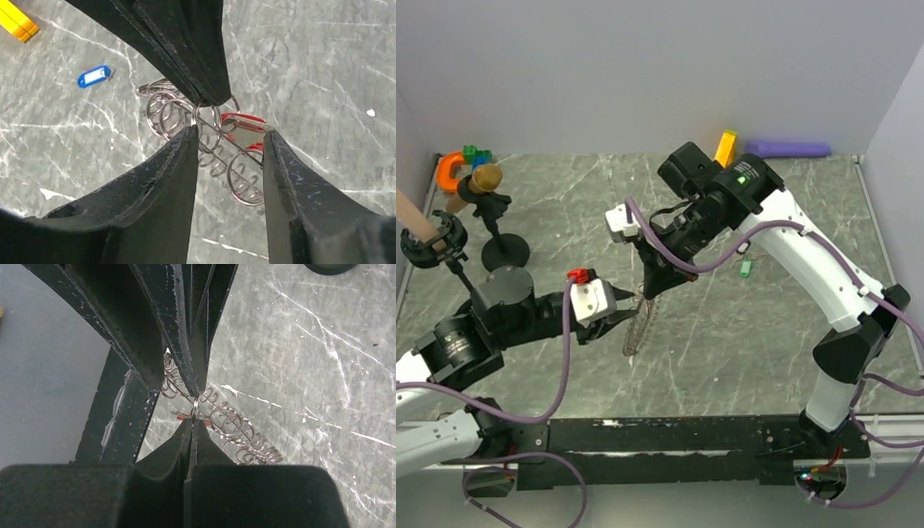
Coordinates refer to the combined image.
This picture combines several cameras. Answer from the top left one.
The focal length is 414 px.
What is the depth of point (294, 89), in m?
0.481
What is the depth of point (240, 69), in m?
0.513
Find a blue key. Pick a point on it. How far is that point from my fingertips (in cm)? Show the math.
Where the fingertips would meet: at (230, 137), depth ≈ 14.9 cm
Blue key: at (95, 76), depth ≈ 55.7 cm
Ahead = object depth − fingertip depth = 55.7 − 14.9 = 40.8 cm
Right of the fingertips ≈ -20.0 cm
Down from the fingertips ≈ -3.4 cm
Straight-line distance = √(ahead² + right² + down²) = √(40.8² + (-20.0)² + (-3.4)²) = 45.6 cm
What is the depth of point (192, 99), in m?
0.162
